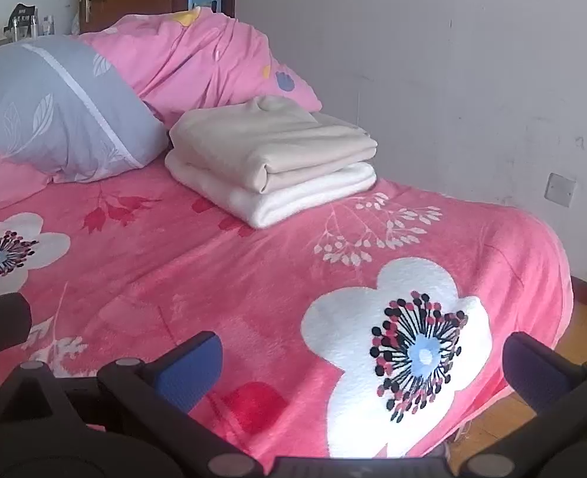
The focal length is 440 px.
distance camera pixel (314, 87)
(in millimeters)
About 1792 mm
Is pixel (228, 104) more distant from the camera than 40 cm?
Yep
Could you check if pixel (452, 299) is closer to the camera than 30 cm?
Nope
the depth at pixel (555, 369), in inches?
About 3.6 in
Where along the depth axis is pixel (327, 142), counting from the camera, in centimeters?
About 61.0 cm
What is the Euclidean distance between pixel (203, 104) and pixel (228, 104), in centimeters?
About 4.8 cm
